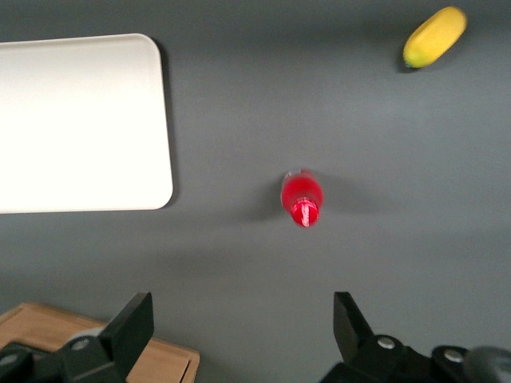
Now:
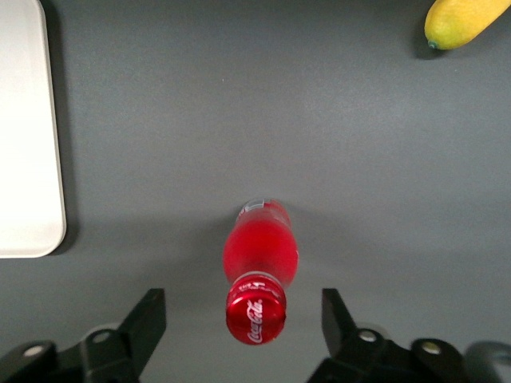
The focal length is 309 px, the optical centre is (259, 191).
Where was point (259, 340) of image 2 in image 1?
[308, 225]
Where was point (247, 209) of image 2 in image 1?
[289, 174]
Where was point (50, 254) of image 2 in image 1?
[164, 206]
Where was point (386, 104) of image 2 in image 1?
[380, 104]
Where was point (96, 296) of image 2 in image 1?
[190, 233]
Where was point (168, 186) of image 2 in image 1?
[237, 161]
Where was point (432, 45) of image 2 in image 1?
[407, 66]
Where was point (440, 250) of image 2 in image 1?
[418, 201]
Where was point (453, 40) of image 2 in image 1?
[420, 62]
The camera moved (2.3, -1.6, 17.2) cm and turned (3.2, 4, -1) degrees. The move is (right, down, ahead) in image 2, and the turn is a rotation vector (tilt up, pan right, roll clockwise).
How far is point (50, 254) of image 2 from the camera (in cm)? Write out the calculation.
In image 1: (164, 206)
Lens distortion: small
Corrected for the turn = (164, 206) rotated by (-3.2, -4, 1) degrees = (139, 222)
Shift in x = 139 - 50 = 89 px
Pixels from centre = 139 - 259 = -120 px
Depth = (focal length · move right - pixels from centre · move ahead) / shift = (309 · 2.3 - (-120) · 17.2) / 89 = (710.7 - (-2064)) / 89 = 2774.7 / 89 = 31.2 cm
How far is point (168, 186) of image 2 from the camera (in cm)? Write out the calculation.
In image 1: (237, 161)
Lens distortion: small
Corrected for the turn = (237, 161) rotated by (-3.2, -4, 1) degrees = (216, 178)
Shift in x = 216 - 168 = 48 px
Pixels from centre = 216 - 259 = -43 px
Depth = (focal length · move right - pixels from centre · move ahead) / shift = (309 · 2.3 - (-43) · 17.2) / 48 = (710.7 - (-739.6)) / 48 = 1450.3 / 48 = 30.2 cm
